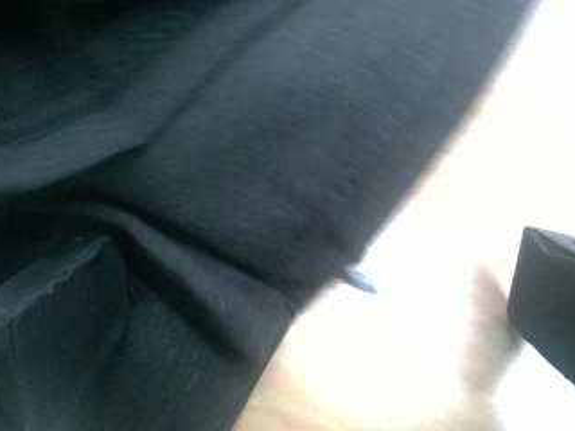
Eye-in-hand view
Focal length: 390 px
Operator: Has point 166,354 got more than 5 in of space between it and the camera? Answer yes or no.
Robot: No.
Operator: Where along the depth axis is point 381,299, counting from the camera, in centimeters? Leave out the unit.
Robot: 10.4
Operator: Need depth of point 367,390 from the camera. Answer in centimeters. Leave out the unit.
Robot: 9.7
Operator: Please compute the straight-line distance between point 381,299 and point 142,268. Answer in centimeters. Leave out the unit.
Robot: 6.1
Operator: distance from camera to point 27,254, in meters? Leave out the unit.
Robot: 0.091
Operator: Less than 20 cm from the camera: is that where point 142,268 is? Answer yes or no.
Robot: Yes.
